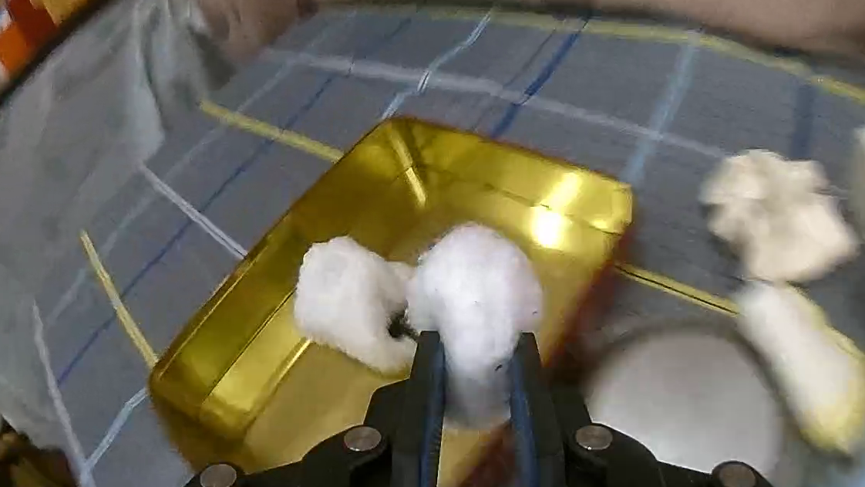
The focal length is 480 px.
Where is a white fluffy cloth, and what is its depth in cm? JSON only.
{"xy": [343, 303], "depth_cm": 22.2}
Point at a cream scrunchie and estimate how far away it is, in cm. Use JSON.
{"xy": [779, 218], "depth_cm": 20.9}
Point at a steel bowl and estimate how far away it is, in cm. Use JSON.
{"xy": [686, 396], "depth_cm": 16.3}
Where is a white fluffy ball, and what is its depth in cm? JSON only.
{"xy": [478, 311], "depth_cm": 11.4}
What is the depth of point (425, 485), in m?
0.07
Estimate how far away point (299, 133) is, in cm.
40.8
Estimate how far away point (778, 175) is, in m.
0.23
